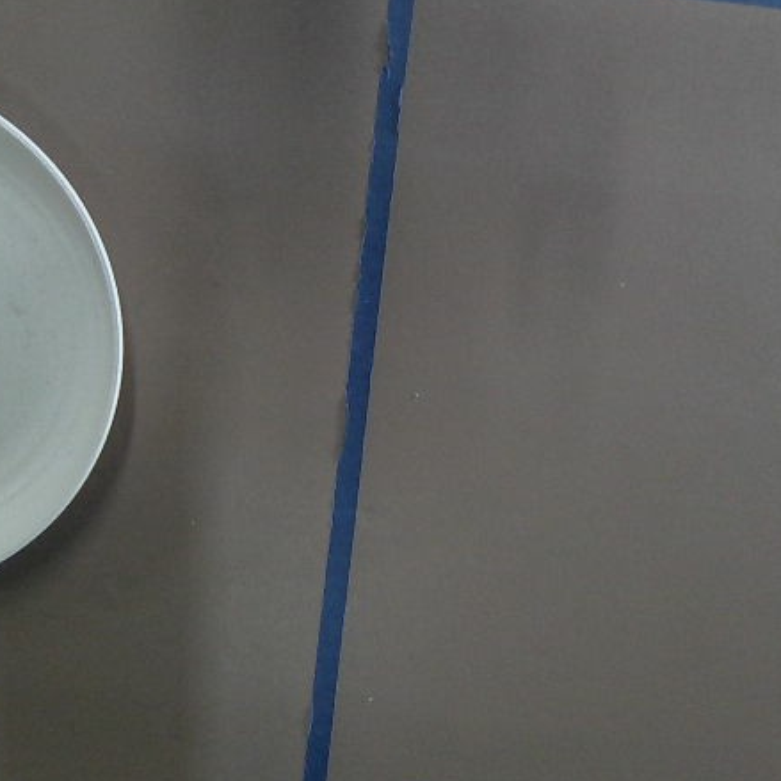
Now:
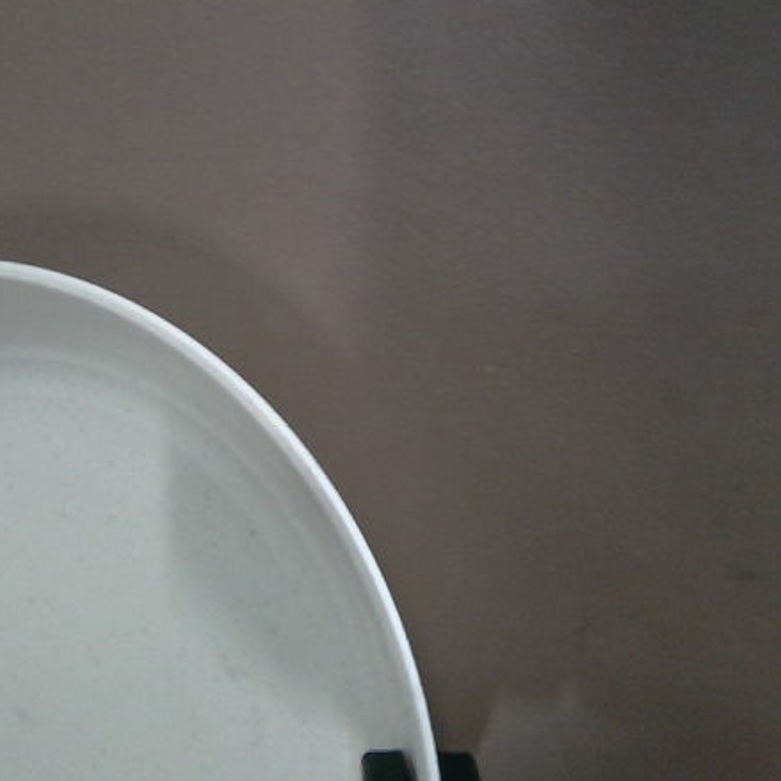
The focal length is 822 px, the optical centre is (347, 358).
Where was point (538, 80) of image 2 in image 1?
[152, 29]
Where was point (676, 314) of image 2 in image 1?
[205, 157]
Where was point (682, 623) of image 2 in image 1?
[192, 309]
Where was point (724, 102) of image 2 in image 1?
[238, 58]
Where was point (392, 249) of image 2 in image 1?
[69, 103]
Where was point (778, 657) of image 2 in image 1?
[234, 328]
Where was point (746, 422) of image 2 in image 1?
[231, 214]
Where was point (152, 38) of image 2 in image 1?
out of view
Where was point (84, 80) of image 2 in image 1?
out of view
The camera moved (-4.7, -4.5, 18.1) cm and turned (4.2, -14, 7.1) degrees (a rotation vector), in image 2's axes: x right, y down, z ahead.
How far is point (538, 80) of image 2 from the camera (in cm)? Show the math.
Same point in image 1: (152, 29)
Lens distortion: small
With the camera's turn undone = (152, 29) rotated by (-4.2, 14, -7.1) degrees = (325, 119)
Shift in x = 325 − 538 = -213 px
Pixels from centre = 325 − 347 = -22 px
Depth = (focal length × move right − pixels from centre × move ahead) / shift = (822 × (-4.7) − (-22) × 18.1) / (-213) = (-3863.4 − (-398.2)) / (-213) = -3465.2 / (-213) = 16.3 cm
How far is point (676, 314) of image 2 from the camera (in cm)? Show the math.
Same point in image 1: (205, 157)
Lens distortion: small
With the camera's turn undone = (205, 157) rotated by (-4.2, 14, -7.1) degrees = (388, 229)
Shift in x = 388 − 676 = -288 px
Pixels from centre = 388 − 347 = 41 px
Depth = (focal length × move right − pixels from centre × move ahead) / shift = (822 × (-4.7) − 41 × 18.1) / (-288) = (-3863.4 − 742.1) / (-288) = -4605.5 / (-288) = 16.0 cm
